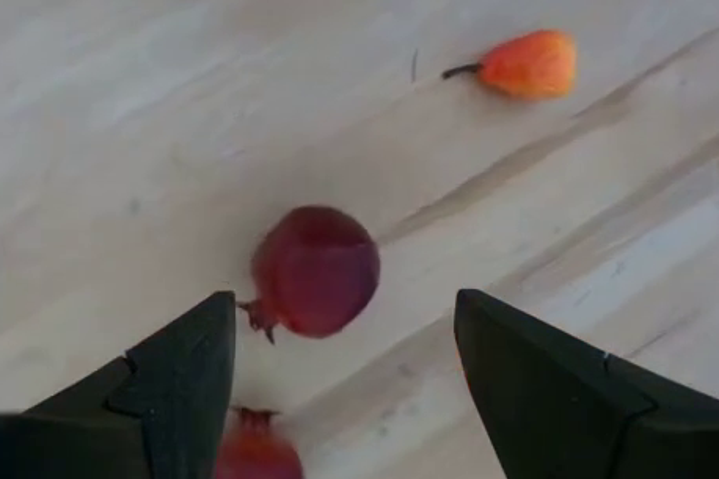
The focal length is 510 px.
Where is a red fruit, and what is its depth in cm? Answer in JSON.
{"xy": [317, 253], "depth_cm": 18.0}
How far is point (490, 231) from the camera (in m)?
0.229
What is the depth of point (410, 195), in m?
0.221
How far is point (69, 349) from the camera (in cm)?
20.0
